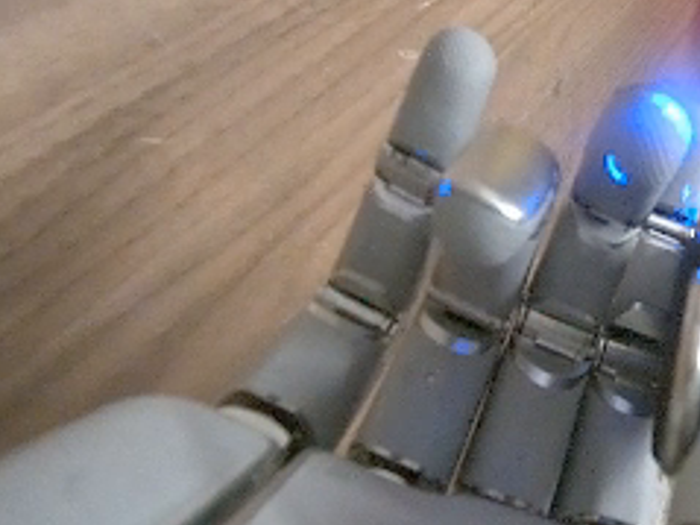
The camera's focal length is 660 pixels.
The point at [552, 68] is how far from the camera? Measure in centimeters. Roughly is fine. 30 cm, roughly.
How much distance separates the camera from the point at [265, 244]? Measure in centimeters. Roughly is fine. It's 22 cm away.
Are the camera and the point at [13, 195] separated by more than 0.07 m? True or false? True.
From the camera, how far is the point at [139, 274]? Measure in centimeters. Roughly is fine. That's 20 cm.
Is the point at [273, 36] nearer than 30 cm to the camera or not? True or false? True.
